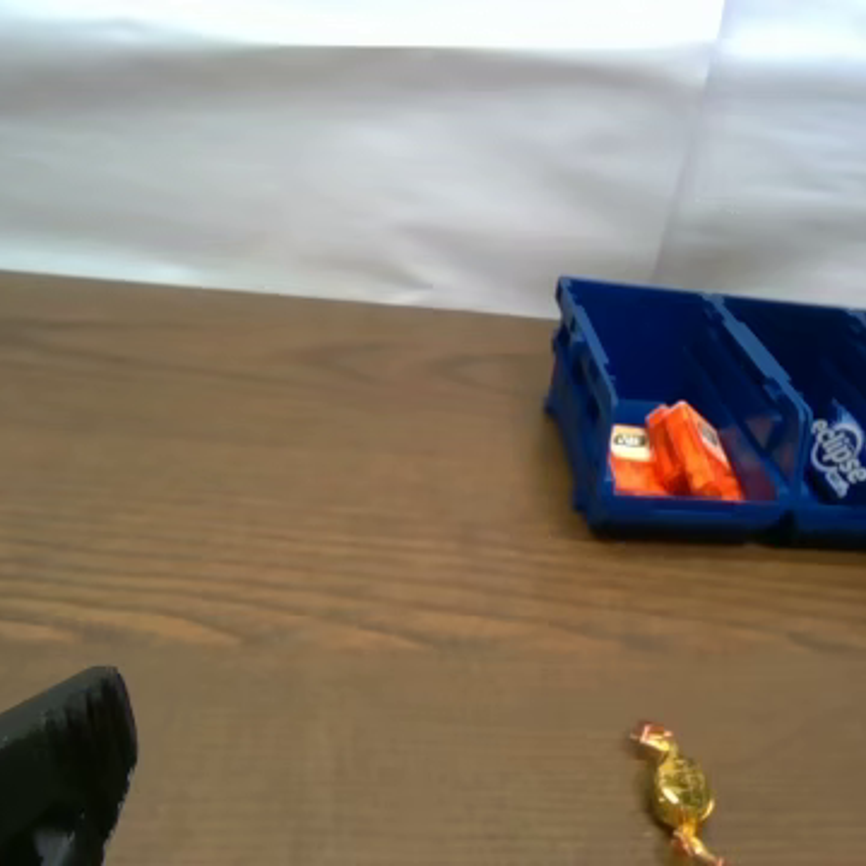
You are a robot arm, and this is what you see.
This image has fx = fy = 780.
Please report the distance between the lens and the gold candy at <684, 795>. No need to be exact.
Around 27cm.
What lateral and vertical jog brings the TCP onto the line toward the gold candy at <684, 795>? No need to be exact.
Right by 6cm, down by 16cm.
